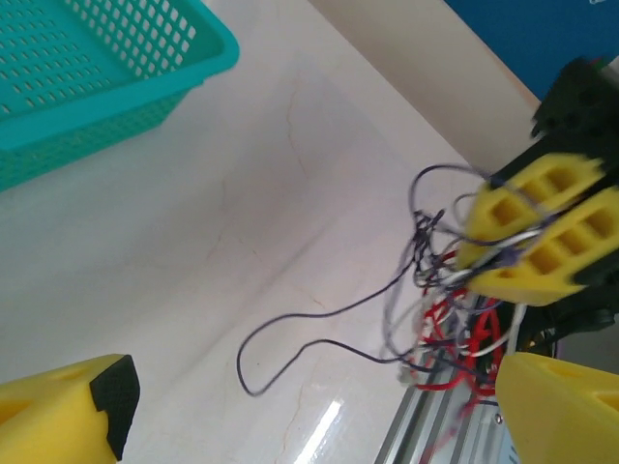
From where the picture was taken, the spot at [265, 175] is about 40 centimeters away.
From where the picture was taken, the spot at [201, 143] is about 38 centimeters away.
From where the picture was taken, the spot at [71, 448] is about 7 centimeters away.
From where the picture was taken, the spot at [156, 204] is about 32 centimeters away.
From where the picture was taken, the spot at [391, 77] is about 71 centimeters away.
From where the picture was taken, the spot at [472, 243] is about 16 centimeters away.
